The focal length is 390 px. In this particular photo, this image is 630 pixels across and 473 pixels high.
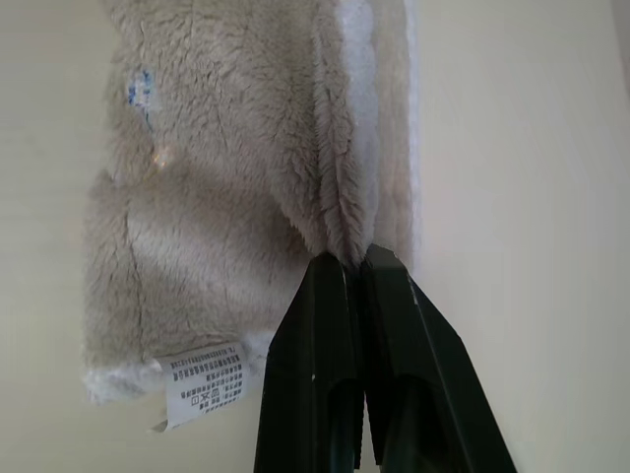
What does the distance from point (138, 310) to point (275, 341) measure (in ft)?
0.144

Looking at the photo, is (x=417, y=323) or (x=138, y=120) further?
(x=138, y=120)

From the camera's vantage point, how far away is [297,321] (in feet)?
0.223

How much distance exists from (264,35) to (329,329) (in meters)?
0.072

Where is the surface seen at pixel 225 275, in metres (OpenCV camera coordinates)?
(-0.022, 0.010, 0.100)

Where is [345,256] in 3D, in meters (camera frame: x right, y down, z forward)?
(0.007, 0.004, 0.081)

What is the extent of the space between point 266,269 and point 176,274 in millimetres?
22

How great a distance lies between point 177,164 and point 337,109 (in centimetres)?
4.2

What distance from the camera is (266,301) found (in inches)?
4.09

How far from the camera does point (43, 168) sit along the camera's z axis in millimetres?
101

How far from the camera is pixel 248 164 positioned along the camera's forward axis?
9.8cm

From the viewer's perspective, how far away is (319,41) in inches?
3.54

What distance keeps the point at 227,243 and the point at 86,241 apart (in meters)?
0.035

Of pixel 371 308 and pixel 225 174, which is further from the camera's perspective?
pixel 225 174

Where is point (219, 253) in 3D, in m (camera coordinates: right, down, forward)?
(-0.023, 0.004, 0.099)

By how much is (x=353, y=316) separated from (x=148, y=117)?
0.071m

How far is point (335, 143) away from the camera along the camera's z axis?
87 mm

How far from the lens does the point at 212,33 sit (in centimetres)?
9.4

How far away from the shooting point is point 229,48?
0.310 feet

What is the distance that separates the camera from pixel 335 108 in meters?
0.087
